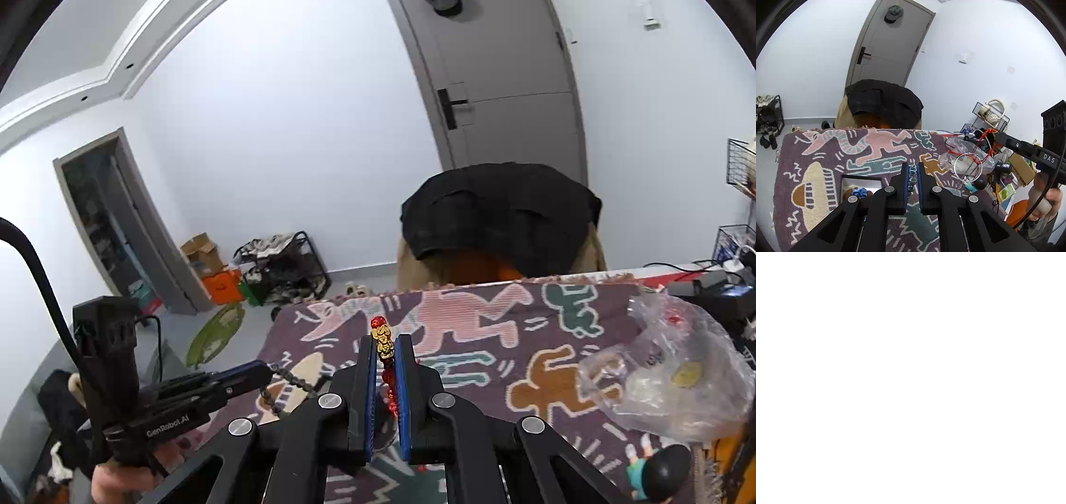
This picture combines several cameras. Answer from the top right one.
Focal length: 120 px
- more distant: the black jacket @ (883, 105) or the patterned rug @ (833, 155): black jacket
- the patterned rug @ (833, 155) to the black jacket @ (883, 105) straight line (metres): 0.414
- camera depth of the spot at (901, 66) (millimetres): 1524
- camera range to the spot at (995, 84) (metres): 0.724
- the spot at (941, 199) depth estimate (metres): 0.067
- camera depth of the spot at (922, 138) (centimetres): 58.9
